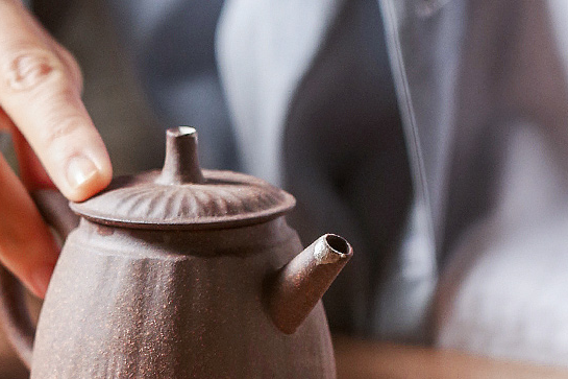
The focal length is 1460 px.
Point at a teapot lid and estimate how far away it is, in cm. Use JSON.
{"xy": [184, 194], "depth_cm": 37.7}
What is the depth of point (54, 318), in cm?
38.7
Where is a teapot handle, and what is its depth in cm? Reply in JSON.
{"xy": [16, 289], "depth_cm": 44.6}
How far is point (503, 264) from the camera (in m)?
0.554
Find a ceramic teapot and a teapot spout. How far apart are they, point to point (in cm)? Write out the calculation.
Ceramic teapot: at (180, 344), depth ≈ 36.8 cm
Teapot spout: at (305, 281), depth ≈ 36.9 cm
Gap across the image ≈ 3.5 cm
Depth gap = 36.9 − 36.8 = 0.1 cm
Distance = √(gap across the image² + depth gap²) = √(3.5² + 0.1²) = 3.5 cm
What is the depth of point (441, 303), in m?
0.559
